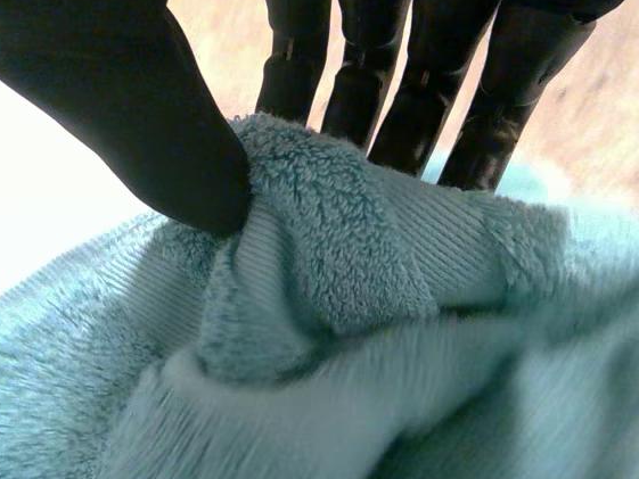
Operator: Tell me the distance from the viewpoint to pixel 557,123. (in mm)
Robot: 568 mm
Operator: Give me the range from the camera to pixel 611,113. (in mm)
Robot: 546 mm
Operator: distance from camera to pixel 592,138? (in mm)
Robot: 559 mm
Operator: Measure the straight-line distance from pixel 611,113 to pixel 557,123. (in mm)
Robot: 57 mm
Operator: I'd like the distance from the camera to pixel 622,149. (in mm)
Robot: 551 mm
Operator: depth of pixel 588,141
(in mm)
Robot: 562 mm
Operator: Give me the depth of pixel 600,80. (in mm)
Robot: 541 mm
